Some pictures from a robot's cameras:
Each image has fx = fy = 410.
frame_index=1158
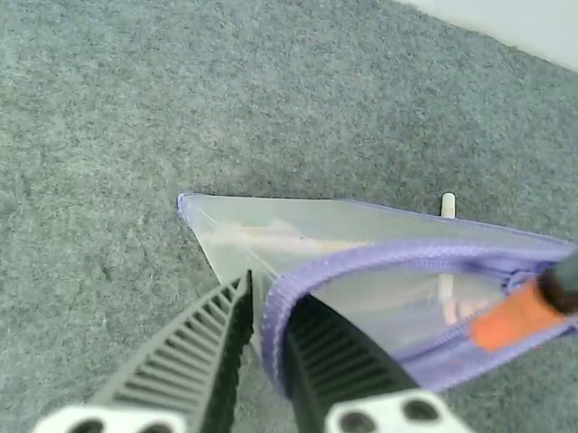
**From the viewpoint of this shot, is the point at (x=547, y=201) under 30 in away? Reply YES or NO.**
YES

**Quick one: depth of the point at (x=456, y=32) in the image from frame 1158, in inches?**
18 in

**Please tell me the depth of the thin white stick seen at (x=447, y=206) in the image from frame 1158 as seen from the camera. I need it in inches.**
15 in

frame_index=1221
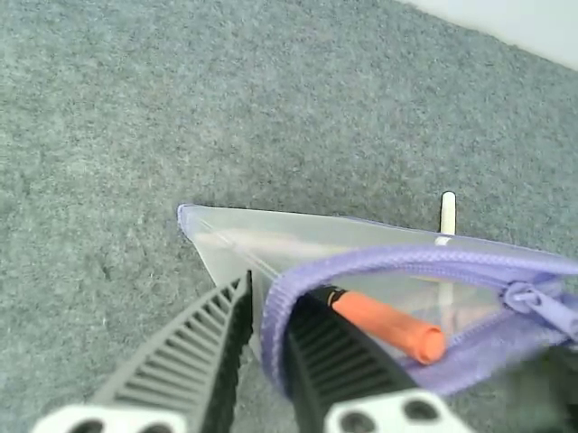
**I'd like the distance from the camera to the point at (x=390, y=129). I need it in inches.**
15 in

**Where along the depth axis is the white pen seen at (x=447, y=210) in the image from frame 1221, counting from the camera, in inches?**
15 in

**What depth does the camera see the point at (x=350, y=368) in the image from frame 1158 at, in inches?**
4 in

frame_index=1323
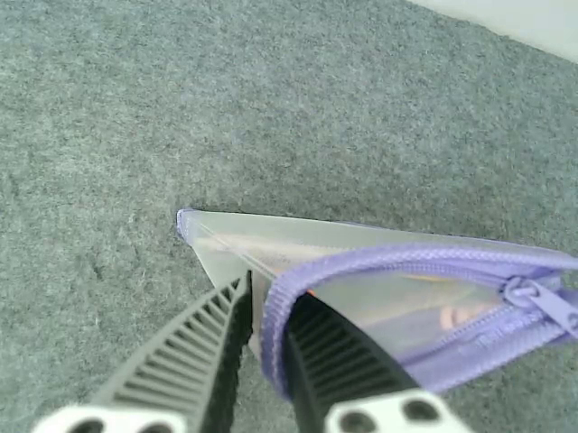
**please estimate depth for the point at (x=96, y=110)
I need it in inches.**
12 in

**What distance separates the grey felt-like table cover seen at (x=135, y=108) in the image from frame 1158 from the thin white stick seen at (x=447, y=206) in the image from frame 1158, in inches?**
11 in

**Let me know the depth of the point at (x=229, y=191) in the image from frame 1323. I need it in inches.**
13 in

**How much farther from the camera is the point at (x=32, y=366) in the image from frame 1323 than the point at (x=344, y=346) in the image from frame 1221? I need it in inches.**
6 in

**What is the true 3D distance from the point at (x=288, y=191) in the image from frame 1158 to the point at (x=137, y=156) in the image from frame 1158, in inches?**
5 in

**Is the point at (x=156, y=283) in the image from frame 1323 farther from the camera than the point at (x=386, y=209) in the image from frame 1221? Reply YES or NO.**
NO

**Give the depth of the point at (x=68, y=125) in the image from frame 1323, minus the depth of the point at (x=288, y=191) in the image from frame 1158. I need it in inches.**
-2 in

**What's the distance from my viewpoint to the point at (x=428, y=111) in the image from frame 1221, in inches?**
16 in

